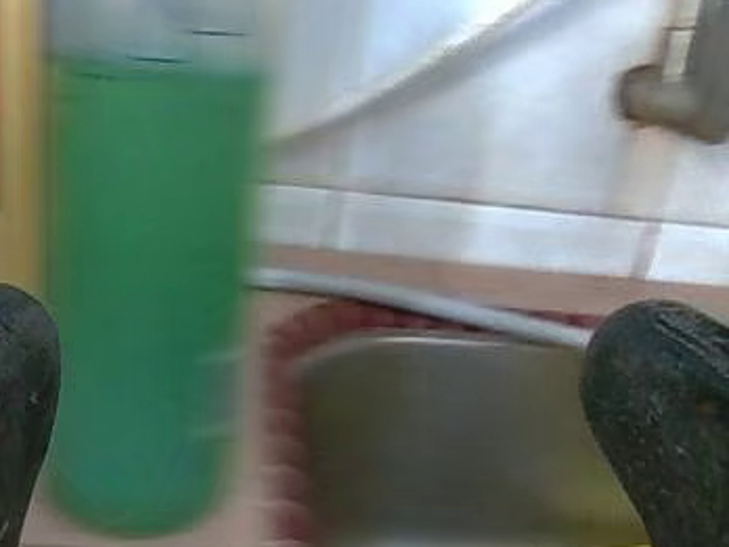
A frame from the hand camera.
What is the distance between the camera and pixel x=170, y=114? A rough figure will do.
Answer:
188 mm.
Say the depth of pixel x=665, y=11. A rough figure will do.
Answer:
463 mm.
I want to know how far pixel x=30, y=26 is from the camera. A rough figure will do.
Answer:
247 mm.
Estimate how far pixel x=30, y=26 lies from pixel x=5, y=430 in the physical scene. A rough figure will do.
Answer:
203 mm.
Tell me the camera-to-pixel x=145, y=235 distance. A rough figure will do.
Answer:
198 mm.
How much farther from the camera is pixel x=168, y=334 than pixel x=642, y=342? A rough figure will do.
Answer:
112 mm.
